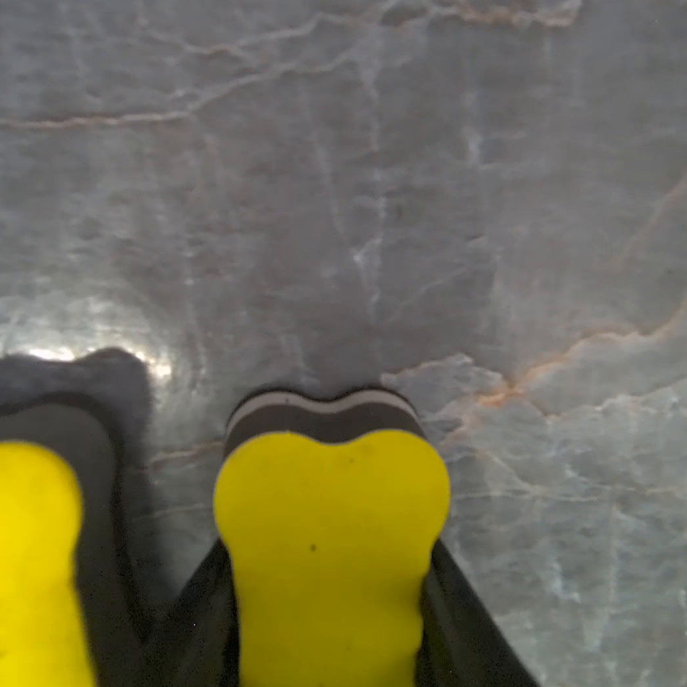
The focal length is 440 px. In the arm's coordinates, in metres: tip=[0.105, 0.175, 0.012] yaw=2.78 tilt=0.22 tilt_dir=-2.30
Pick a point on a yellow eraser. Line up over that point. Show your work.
Yellow eraser: pixel (331, 494)
Spot straight below the gripper: (325, 563)
Offset right in the image ≈ 0.000 m
Offset up in the image ≈ 0.027 m
Image right, in the arm's axes = (cos(yaw), sin(yaw)) = (cos(2.78), sin(2.78)) = (-0.935, 0.354)
Image up, in the arm's axes = (-sin(yaw), cos(yaw)) = (-0.354, -0.935)
Move = offset right × image right + offset up × image up = 0.000 × (-0.935, 0.354) + 0.027 × (-0.354, -0.935) = (-0.010, -0.025) m
Target = tip + move = (0.105, 0.175) + (-0.010, -0.025) = (0.095, 0.150) m
Distance to move = √((-0.010)² + (-0.025)²) = 0.027 m
Lined up before moving (within 0.02 m)? 0.027 ≥ 0.02, so no
